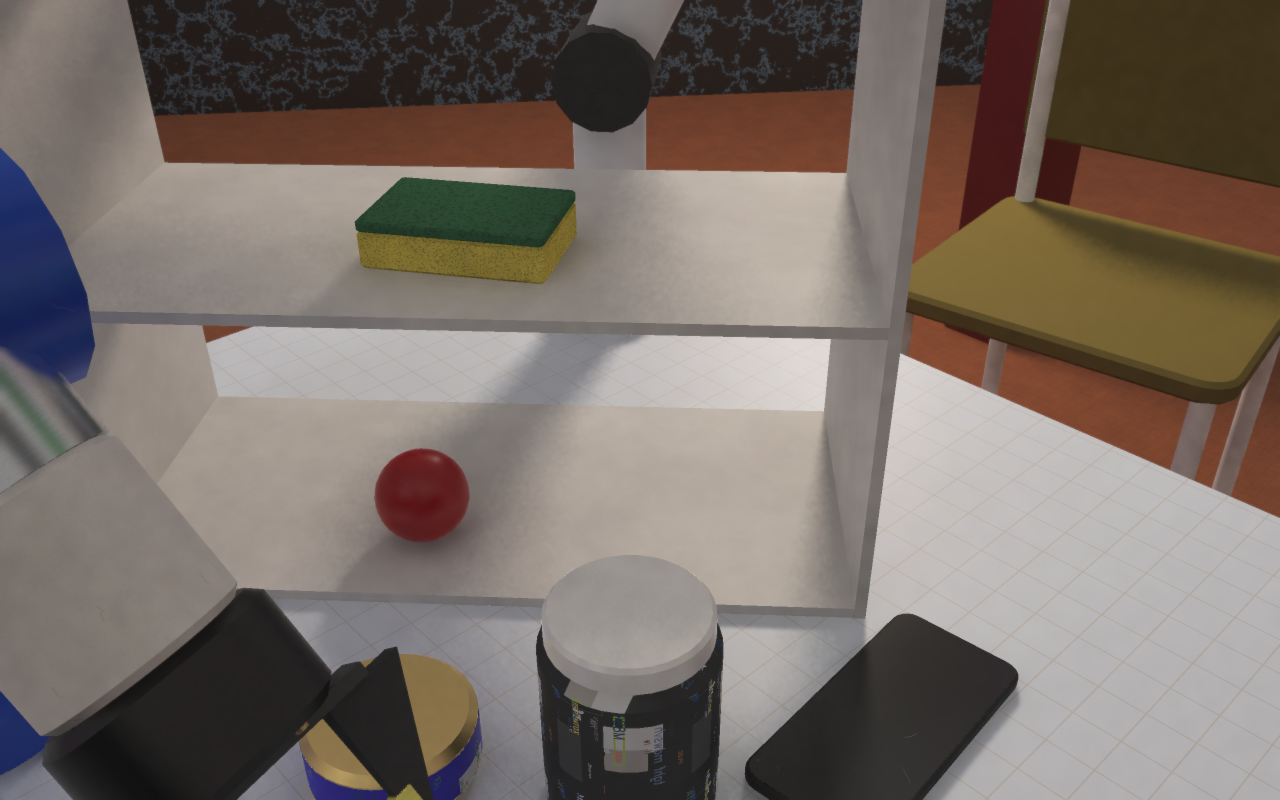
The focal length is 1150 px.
A straight line from the phone at pixel (885, 719) to the ball at pixel (421, 495) would be 28.7cm long.
The distance from the camera to the jar at pixel (630, 683) is 46.8cm.
The phone at pixel (885, 719) has a depth from the camera of 58.2cm.
Of the ball at pixel (421, 495) and the spot at pixel (359, 447), the one in front from the camera's view is the ball at pixel (421, 495).
The estimated distance from the jar at pixel (630, 683) to the spot at pixel (783, 513) is 28.2cm.
In this image, the depth of the sponge at pixel (468, 230) is roughly 59.4cm.
